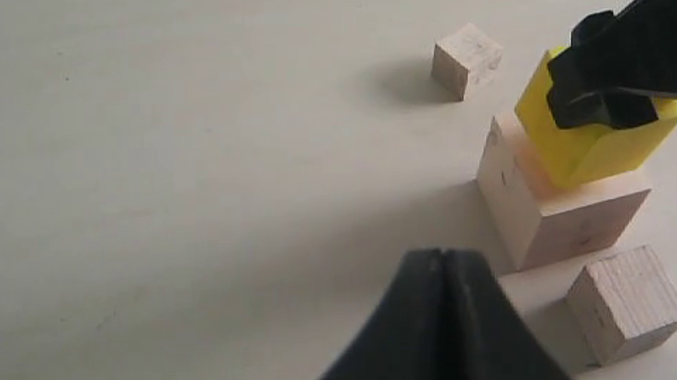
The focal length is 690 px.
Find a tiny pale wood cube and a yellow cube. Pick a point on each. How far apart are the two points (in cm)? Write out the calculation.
Tiny pale wood cube: pixel (625, 304), depth ≈ 41.2 cm
Yellow cube: pixel (584, 154), depth ≈ 38.4 cm
Offset across the image ≈ 9.4 cm
Depth offset = 41.2 − 38.4 = 2.8 cm
Total distance = √(offset across the image² + depth offset²) = √(9.4² + 2.8²) = 9.8 cm
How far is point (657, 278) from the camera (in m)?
0.425
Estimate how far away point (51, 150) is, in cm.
49.9
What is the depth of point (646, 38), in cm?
32.1
